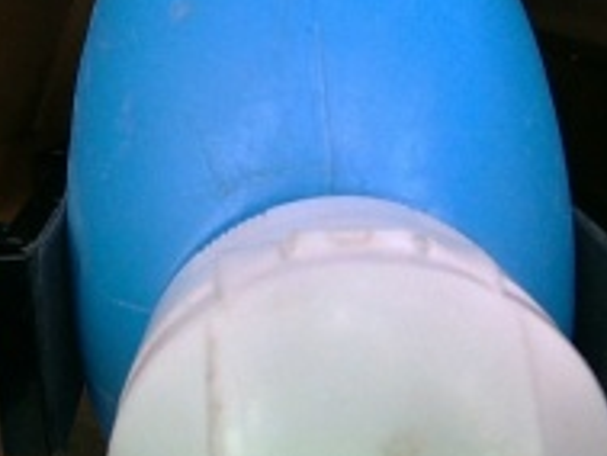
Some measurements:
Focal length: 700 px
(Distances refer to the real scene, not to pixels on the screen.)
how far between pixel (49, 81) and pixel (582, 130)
The real-world distance between pixel (49, 81) and pixel (582, 130) is approximately 16.9 cm.
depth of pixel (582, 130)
From the viewpoint of this photo, pixel (582, 130) is 22.2 cm away.
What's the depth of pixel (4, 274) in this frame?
The distance from the camera to pixel (4, 274) is 7.7 cm.
